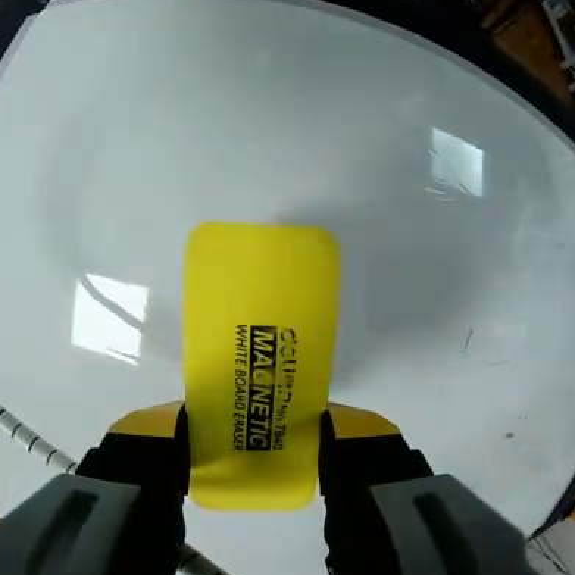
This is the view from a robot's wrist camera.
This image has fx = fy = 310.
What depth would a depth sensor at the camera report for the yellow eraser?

9.6cm

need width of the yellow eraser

4.8cm

